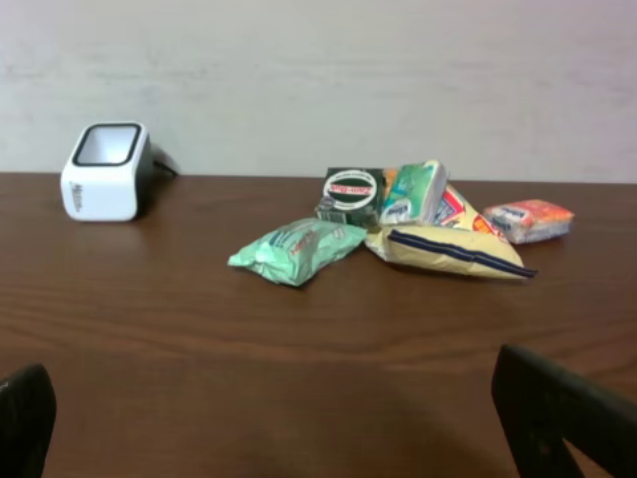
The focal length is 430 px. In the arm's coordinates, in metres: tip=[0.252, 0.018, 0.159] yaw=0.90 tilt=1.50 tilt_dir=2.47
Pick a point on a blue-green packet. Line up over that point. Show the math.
Blue-green packet: pixel (309, 243)
Where the gripper would land: below the picture
Error right in the picture: about 0.042 m
Error up in the picture: about 0.288 m
Picture right, in the arm's axes = (cos(yaw), sin(yaw)) = (cos(0.90), sin(0.90)) = (0.622, 0.783)
Picture up, in the arm's axes = (-sin(yaw), cos(yaw)) = (-0.783, 0.622)
Move = error right * picture right + error up * picture up = 0.042 * (0.622, 0.783) + 0.288 * (-0.783, 0.622) = (-0.199, 0.212) m
Goal = tip + move = (0.252, 0.018) + (-0.199, 0.212) = (0.053, 0.230) m
Distance to move = sqrt((-0.199)^2 + 0.212^2) = 0.291 m
Lined up to begin with (within 0.02 m)? 0.291 >= 0.02, so no
